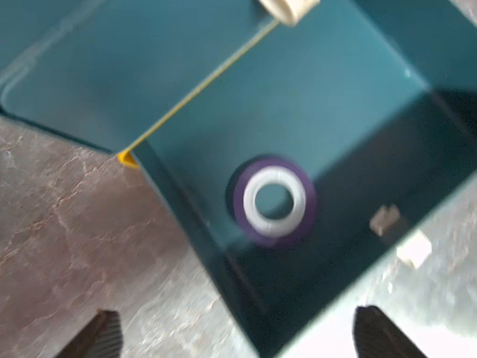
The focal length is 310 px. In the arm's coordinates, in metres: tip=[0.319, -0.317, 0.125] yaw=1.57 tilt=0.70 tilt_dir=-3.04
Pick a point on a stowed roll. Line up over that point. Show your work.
Stowed roll: at (274, 202)
Where the gripper would land: (252, 271)
Error right in the image ≈ 0.016 m
Error up in the image ≈ 0.041 m
Image right, in the arm's axes = (cos(yaw), sin(yaw)) = (cos(1.57), sin(1.57)) = (0.001, 1.000)
Image up, in the arm's axes = (-sin(yaw), cos(yaw)) = (-1.000, 0.001)
Move = error right × image right + error up × image up = 0.016 × (0.001, 1.000) + 0.041 × (-1.000, 0.001) = (-0.041, 0.016) m
Goal = tip + move = (0.319, -0.317) + (-0.041, 0.016) = (0.278, -0.301) m
Length of the move = √((-0.041)² + 0.016²) = 0.044 m
Lined up before the move (within 0.02 m)? 0.044 ≥ 0.02, so no
